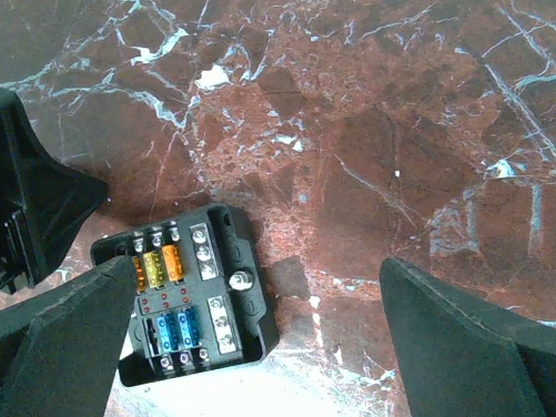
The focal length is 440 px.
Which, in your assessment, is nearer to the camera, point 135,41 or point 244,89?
point 244,89

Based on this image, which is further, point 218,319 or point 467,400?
point 218,319

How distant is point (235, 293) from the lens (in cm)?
23.5

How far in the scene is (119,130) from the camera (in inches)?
11.03

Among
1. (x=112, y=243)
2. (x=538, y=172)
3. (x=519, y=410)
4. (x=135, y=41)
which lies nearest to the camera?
(x=519, y=410)

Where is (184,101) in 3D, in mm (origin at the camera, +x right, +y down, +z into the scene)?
(-58, -67, 270)

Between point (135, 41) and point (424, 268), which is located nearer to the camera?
point (424, 268)

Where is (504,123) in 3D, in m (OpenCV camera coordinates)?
(0.115, -0.043, 0.226)

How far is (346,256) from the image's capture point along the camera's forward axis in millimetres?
240

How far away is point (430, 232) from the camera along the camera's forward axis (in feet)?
0.76

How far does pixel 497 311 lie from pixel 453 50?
180 millimetres

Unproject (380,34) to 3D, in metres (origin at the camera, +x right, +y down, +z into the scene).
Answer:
(0.057, -0.097, 0.245)

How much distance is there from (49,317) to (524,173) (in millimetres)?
221

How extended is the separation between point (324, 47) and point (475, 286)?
15.4 centimetres

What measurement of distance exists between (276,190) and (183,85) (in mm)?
90

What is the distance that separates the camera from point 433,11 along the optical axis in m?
0.24

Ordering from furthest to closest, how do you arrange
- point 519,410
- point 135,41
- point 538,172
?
point 135,41 → point 538,172 → point 519,410

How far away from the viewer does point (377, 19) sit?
0.25 metres

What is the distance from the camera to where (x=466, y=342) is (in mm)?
89

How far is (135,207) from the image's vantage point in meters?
0.27

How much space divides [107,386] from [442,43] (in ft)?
0.74

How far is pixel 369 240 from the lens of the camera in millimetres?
238

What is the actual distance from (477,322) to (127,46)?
0.894ft
